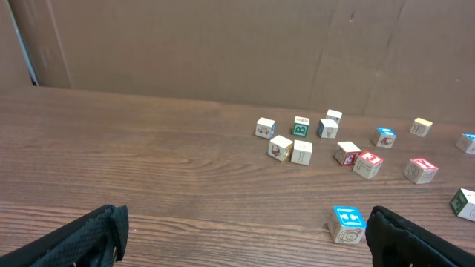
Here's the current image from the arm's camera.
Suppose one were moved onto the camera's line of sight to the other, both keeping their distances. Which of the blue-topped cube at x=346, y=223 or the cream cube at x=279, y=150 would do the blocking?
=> the blue-topped cube
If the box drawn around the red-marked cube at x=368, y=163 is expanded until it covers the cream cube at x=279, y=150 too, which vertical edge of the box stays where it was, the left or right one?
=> right
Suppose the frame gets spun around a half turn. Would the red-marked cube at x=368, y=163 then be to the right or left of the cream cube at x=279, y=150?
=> left
